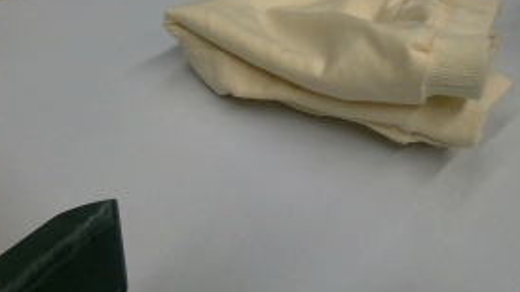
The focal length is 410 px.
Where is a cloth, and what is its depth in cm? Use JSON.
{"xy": [353, 44], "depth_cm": 21.4}
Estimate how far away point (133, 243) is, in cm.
20.2
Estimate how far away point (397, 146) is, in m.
0.252
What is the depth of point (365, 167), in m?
0.241
